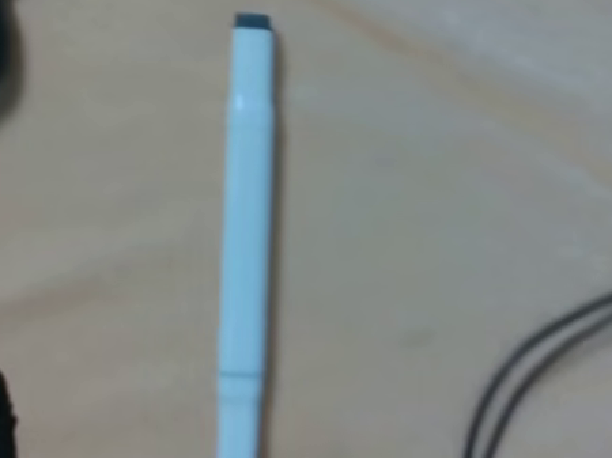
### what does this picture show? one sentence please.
it's a blurry close-up of a light blue pen or marker on a beige surface, with some dark cord-like strands nearby.

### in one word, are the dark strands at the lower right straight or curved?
curved

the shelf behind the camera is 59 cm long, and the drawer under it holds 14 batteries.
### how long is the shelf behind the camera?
the shelf is 59 cm long.

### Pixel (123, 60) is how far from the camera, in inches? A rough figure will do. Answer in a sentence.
From the viewpoint of this photo, pixel (123, 60) is 10 inches away.

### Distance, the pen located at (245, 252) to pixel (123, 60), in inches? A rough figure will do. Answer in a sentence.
Taking depth into account, the pen located at (245, 252) and pixel (123, 60) are 3 inches apart.

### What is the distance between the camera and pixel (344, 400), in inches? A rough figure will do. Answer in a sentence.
The distance from the camera to pixel (344, 400) is 11 inches.

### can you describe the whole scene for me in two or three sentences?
a light blue pen or marker with a dark tip at its top end lies nearly upright in the frame on a beige surface. two thin dark cord-like strands come in at the lower right, and bits of something black show at the left edge. the picture is a bit blurry.

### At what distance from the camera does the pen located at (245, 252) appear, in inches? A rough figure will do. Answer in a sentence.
The z-distance from the camera to the pen located at (245, 252) is 11 inches.

